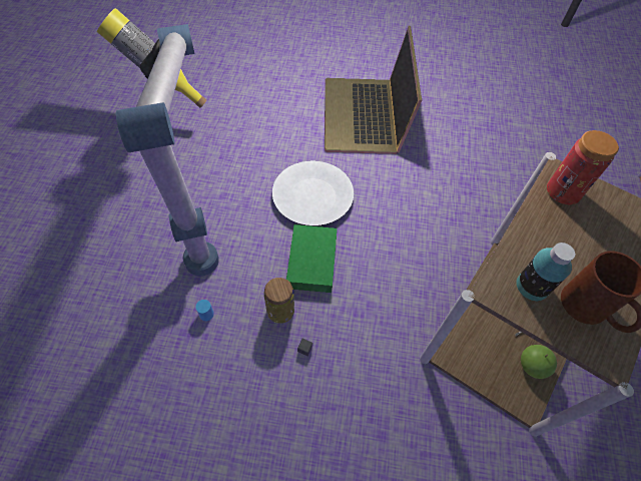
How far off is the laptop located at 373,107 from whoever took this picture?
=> 1.44 metres.
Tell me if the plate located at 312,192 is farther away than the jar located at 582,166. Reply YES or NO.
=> YES
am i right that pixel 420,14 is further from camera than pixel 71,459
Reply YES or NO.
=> YES
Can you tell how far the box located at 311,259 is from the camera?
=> About 1.12 metres.
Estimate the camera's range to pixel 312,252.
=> I'd estimate 1.13 metres.
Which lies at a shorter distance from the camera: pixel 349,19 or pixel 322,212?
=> Closer: pixel 322,212
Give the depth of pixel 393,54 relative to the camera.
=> It's about 1.61 metres away.
